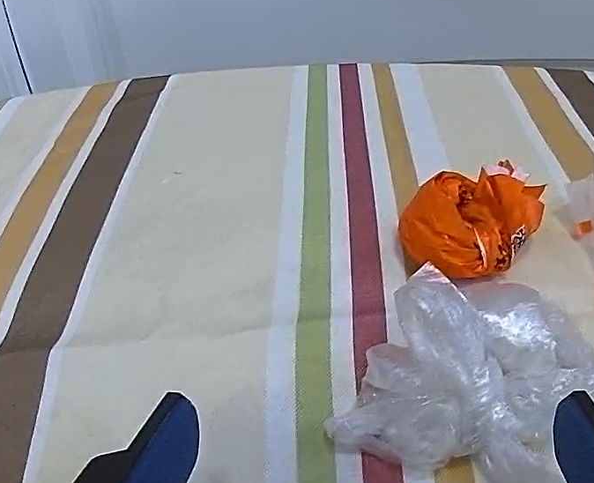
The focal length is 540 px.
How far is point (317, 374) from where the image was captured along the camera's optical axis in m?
0.181

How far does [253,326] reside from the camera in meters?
0.199

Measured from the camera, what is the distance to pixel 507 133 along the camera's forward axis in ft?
0.907

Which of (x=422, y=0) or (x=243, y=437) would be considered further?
(x=422, y=0)

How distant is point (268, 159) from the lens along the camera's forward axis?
0.905 feet

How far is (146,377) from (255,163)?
0.128 meters

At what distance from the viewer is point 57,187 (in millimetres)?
279

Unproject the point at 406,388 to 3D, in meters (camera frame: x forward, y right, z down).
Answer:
(0.149, 0.031, 0.042)

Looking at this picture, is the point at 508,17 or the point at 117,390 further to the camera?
the point at 508,17

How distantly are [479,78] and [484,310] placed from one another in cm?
22.8

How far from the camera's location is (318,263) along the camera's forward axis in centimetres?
21.9

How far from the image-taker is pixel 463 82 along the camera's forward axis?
32.1 centimetres

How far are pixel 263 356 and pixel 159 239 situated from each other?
8.2cm

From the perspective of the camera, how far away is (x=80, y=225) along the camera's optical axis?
0.253 meters

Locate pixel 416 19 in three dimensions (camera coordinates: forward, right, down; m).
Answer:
(0.446, 0.100, -0.197)

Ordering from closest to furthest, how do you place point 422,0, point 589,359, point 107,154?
1. point 589,359
2. point 107,154
3. point 422,0

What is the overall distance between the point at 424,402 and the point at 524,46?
439 mm
